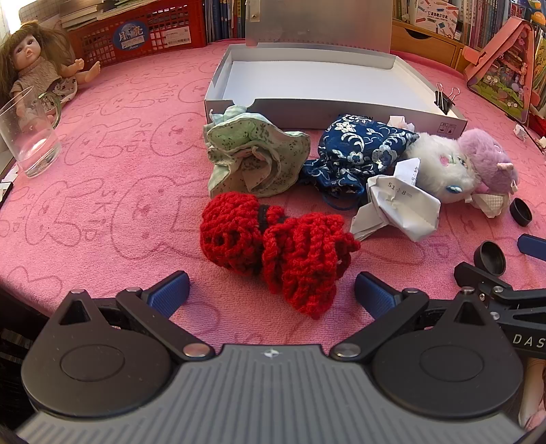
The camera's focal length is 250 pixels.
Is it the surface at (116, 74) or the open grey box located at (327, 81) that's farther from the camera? The surface at (116, 74).
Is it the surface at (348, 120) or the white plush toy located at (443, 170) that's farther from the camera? The surface at (348, 120).
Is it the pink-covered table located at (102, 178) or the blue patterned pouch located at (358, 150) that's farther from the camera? The pink-covered table.
